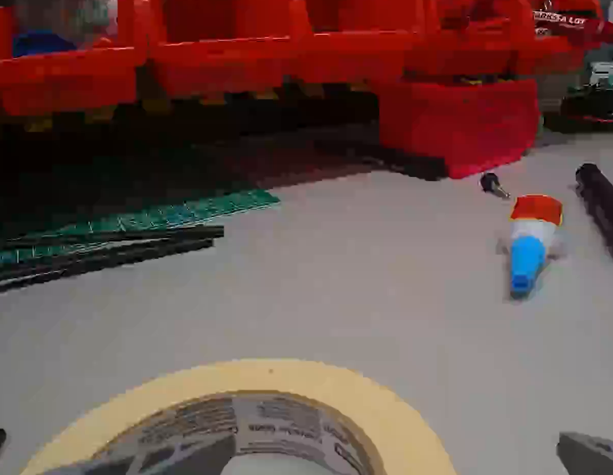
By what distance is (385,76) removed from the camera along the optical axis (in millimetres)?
416

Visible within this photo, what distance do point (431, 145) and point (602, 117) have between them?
0.302m

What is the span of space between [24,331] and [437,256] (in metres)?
0.220

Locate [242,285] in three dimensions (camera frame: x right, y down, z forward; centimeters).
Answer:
(-3.5, 2.5, 27.0)

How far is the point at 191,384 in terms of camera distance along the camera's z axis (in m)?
0.154

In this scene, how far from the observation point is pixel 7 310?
26.8 cm

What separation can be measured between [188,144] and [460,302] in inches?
18.45

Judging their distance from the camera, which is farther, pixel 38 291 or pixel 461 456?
pixel 38 291

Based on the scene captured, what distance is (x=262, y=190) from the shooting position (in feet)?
1.394

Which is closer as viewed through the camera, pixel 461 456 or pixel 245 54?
pixel 461 456

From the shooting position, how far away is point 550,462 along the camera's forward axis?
137 mm

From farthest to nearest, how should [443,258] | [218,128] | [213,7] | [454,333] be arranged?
[218,128] → [213,7] → [443,258] → [454,333]

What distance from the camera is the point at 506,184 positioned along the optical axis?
40.4 centimetres

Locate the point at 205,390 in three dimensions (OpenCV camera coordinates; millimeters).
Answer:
(-32, 46, 151)

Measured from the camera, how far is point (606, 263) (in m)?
0.258

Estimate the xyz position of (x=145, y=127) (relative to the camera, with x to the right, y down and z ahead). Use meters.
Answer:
(-0.187, -0.129, 0.606)

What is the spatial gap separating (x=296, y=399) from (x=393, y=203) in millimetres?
249

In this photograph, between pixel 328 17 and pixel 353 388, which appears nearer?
pixel 353 388

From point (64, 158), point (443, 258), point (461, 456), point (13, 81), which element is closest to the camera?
point (461, 456)

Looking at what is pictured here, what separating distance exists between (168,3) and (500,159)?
0.332 m

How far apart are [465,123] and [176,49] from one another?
0.748ft

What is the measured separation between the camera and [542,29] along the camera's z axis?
1.506 ft

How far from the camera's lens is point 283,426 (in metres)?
0.151
